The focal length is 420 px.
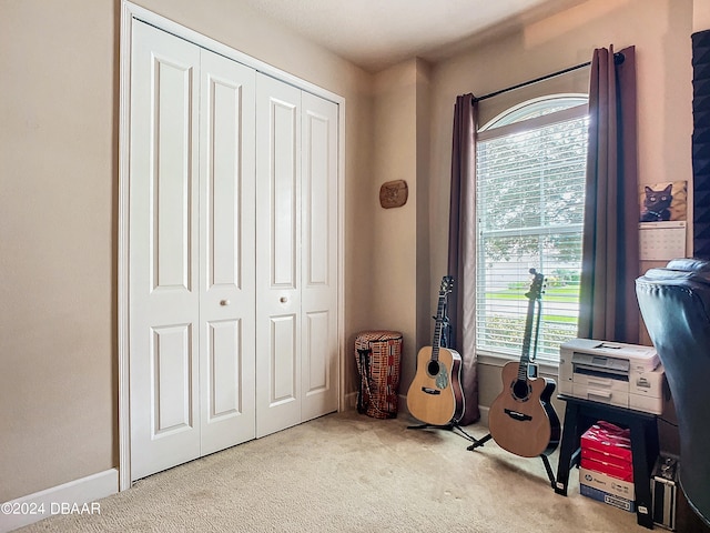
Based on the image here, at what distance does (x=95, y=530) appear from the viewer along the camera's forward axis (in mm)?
1734

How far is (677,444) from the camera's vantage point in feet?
6.93

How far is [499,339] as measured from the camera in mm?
2955

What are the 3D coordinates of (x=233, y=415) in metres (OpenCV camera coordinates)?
(-0.73, 0.90, 2.54)

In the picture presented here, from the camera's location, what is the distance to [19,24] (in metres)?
1.78

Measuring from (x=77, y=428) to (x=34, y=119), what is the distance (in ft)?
4.55

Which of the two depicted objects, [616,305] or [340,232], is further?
[340,232]

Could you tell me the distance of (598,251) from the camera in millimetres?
2289

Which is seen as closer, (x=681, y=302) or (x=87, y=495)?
(x=681, y=302)

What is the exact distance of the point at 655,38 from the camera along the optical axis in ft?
7.40

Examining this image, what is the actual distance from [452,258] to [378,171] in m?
0.98

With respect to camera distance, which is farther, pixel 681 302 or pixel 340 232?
pixel 340 232

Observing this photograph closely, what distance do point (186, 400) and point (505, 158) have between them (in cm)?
254

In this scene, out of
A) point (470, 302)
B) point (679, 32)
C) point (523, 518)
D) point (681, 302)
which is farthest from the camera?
point (470, 302)

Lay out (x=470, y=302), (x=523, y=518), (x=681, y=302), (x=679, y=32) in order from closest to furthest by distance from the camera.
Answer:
(x=681, y=302) → (x=523, y=518) → (x=679, y=32) → (x=470, y=302)

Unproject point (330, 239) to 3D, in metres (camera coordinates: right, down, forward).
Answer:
(-0.19, -0.20, 3.16)

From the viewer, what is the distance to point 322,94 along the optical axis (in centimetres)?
307

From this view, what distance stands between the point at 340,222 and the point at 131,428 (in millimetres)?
1887

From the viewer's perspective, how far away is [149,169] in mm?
2178

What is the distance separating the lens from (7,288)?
1.75 meters

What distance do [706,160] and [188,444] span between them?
119 inches

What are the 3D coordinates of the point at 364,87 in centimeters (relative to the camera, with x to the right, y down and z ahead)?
(8, -146, 342)

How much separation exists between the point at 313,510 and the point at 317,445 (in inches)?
27.1
